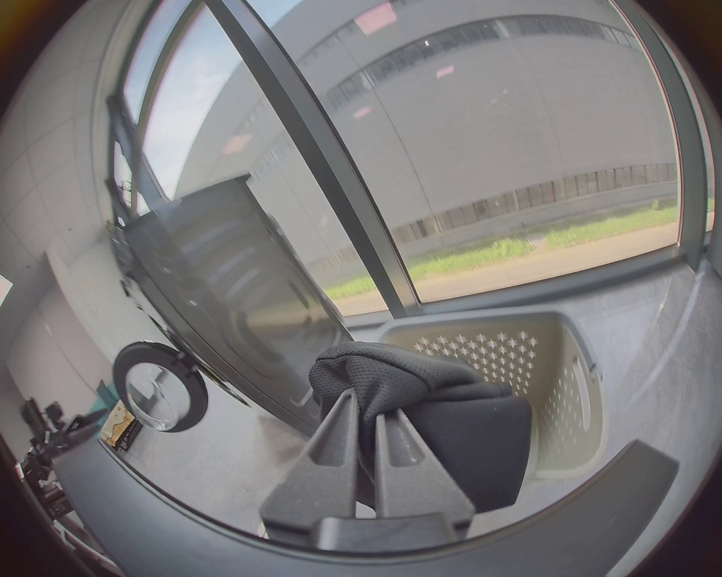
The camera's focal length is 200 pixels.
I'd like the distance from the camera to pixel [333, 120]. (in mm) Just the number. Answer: 526
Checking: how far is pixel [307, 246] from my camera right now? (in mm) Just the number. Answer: 917
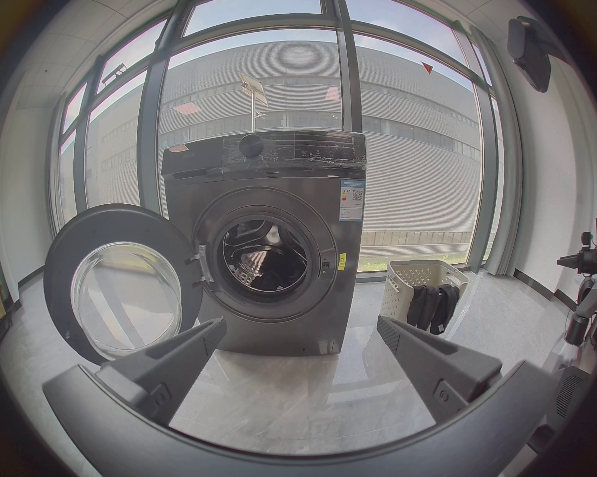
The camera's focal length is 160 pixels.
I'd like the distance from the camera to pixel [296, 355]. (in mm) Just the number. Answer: 604
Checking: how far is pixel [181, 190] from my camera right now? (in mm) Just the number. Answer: 398
